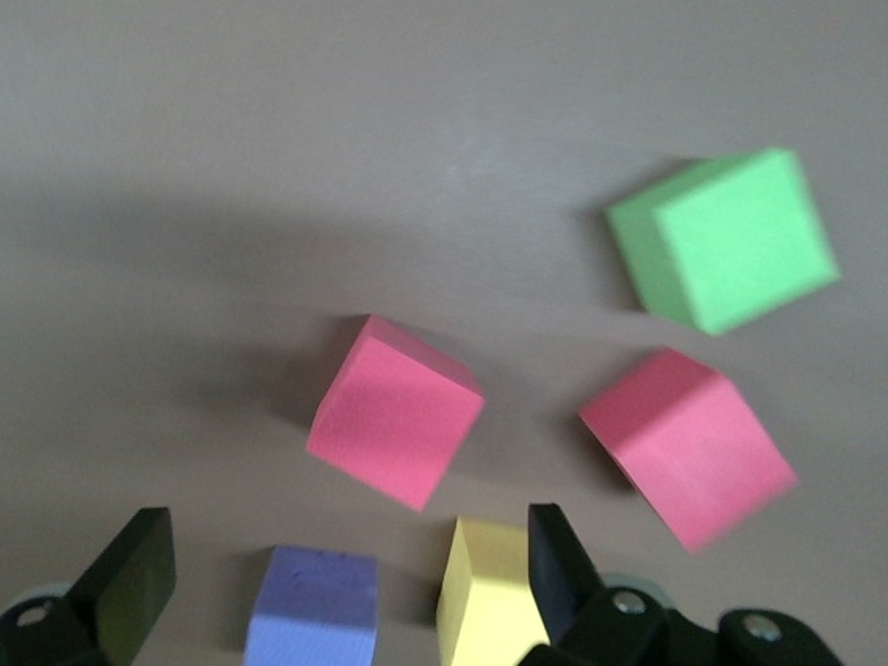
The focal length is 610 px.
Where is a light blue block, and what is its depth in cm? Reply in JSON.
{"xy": [316, 604], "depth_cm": 29.0}
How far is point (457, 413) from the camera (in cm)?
26.0
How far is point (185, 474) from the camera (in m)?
0.325
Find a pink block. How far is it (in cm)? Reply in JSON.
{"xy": [674, 422], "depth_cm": 26.2}
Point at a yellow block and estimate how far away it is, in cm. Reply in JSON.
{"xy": [490, 626], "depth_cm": 27.3}
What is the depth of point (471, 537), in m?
0.313
